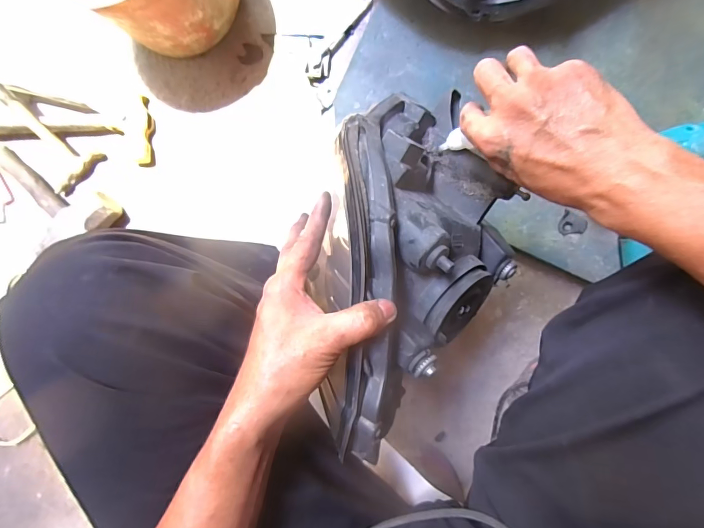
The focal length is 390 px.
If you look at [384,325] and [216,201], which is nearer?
[384,325]

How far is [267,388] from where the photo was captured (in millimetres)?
247

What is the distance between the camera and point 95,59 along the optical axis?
5.116 feet

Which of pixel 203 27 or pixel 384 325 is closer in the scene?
pixel 384 325

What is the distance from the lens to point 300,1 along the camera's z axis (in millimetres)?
655

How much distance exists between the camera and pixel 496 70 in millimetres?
282

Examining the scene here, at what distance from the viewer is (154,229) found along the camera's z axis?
2.345 ft

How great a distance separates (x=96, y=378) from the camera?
0.762 ft

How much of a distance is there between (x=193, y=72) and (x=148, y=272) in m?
0.561

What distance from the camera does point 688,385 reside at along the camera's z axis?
24.8 cm

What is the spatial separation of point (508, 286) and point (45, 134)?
0.832 m

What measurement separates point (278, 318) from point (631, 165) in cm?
24.2

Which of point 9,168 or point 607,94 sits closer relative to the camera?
point 607,94

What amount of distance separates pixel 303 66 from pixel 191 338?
54.5cm

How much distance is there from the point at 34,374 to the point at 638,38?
0.788 metres

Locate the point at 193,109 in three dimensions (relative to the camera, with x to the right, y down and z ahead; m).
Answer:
(-0.278, -0.271, 0.679)

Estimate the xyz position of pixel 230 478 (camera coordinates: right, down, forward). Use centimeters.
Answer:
(-7.7, 13.7, 24.7)

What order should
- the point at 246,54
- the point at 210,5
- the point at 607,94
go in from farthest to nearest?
the point at 246,54 → the point at 210,5 → the point at 607,94

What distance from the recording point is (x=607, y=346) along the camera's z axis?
0.963ft

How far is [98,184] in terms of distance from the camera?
0.718m

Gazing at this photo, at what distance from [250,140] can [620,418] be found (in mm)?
640

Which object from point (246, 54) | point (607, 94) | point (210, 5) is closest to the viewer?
point (607, 94)

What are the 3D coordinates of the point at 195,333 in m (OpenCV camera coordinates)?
(-0.108, 0.048, 0.268)
